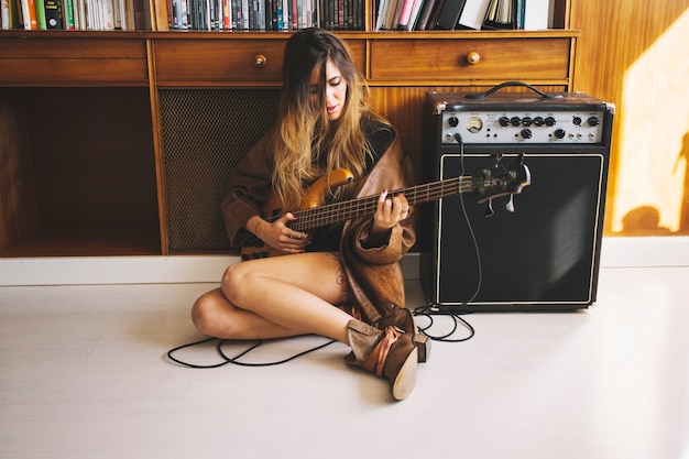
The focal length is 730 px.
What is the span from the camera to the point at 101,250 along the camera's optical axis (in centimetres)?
244

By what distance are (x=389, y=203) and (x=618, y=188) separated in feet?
3.48

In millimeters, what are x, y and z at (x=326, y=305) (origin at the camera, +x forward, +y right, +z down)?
(1842, -46, 192)

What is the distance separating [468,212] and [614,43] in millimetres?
790

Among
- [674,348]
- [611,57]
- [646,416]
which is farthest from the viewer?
[611,57]

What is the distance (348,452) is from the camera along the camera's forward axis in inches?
56.9

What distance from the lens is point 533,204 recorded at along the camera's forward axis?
202cm

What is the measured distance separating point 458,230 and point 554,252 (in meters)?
0.28

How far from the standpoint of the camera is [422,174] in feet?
7.49

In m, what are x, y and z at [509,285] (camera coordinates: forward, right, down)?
(2.09, 0.47, 0.16)

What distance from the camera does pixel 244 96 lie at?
2258 millimetres

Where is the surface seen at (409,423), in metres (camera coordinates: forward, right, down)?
(1.55, 0.14, 0.41)

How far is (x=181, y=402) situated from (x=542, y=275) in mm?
1061

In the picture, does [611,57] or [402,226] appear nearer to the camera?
[402,226]

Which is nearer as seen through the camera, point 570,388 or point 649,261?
point 570,388

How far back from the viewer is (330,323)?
1812mm

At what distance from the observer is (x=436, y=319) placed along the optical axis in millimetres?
2107

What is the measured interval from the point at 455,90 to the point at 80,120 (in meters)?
1.38

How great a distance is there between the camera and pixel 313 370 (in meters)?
1.79

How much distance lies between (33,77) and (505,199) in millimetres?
1435

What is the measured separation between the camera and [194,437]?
1511 mm

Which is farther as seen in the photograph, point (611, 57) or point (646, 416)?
point (611, 57)

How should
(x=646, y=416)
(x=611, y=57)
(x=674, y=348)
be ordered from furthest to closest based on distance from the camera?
(x=611, y=57) > (x=674, y=348) > (x=646, y=416)
